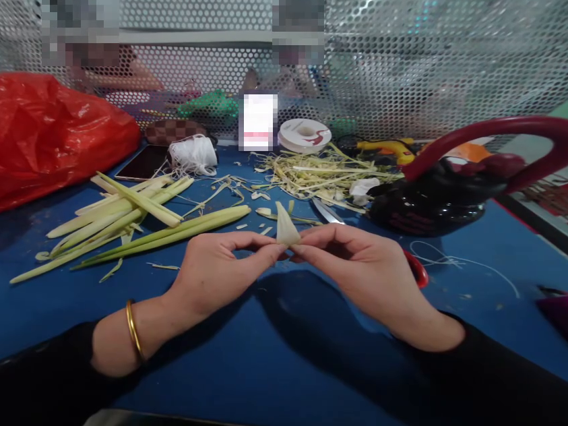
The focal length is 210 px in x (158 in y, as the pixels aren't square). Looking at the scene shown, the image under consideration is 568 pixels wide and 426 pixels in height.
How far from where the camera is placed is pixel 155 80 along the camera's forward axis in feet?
2.499

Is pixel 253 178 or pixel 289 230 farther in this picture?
pixel 253 178

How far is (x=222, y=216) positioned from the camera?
30.5cm

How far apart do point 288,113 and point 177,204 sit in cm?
38.9

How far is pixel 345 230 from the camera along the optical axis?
0.211 m

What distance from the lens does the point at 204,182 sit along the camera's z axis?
38.6 cm

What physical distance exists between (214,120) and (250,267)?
523 mm

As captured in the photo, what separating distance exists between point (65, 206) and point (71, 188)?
6.1 centimetres

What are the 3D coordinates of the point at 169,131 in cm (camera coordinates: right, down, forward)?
(-26.1, -25.0, 42.5)

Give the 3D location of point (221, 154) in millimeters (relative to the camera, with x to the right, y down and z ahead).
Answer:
(-146, -183, 466)

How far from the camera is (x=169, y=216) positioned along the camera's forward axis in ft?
0.887

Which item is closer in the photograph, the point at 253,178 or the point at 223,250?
the point at 223,250

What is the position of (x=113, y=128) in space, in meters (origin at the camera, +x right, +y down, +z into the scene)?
(-0.317, -0.211, 0.319)

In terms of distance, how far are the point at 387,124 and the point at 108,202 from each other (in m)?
0.602

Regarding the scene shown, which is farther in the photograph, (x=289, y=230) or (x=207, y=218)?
(x=207, y=218)

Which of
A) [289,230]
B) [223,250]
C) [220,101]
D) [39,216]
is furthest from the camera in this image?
[220,101]

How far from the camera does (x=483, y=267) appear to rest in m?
0.363

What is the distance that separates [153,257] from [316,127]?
47.9cm

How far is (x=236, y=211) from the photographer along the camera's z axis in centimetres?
31.9

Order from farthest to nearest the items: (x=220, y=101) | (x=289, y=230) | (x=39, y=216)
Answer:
1. (x=220, y=101)
2. (x=39, y=216)
3. (x=289, y=230)

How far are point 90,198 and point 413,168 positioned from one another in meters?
0.504

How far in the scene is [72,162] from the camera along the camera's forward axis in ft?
0.853

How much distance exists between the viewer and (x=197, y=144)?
0.365 metres
